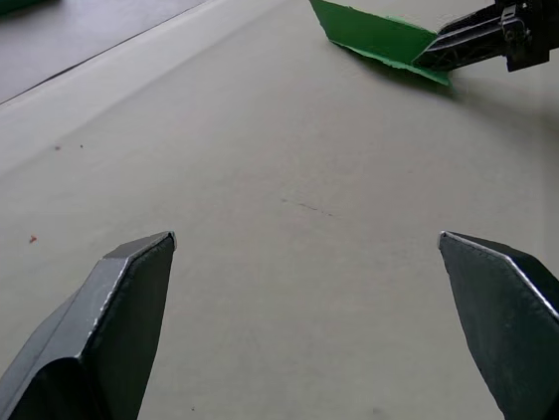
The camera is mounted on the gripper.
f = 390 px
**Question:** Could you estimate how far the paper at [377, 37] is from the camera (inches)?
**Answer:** 13.1

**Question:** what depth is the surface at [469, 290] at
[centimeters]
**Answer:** 8.9

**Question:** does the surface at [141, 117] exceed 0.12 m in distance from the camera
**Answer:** yep

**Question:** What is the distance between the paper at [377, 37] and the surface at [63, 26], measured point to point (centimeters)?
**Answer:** 25.7

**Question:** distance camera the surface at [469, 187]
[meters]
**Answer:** 0.254

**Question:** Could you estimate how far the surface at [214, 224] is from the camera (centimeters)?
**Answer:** 20.4

